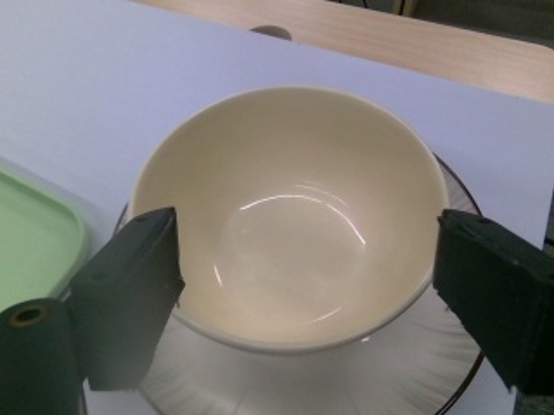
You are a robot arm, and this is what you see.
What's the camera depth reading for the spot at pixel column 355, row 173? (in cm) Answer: about 18.7 cm
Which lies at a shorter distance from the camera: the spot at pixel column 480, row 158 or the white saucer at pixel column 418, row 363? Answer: the white saucer at pixel column 418, row 363
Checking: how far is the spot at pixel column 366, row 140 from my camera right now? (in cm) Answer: about 17.7 cm
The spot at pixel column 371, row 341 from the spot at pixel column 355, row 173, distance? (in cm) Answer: about 8.1 cm
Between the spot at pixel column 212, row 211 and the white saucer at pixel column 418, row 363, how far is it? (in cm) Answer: about 11.8 cm
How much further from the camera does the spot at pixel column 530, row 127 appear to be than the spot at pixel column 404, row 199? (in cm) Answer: about 8.0 cm
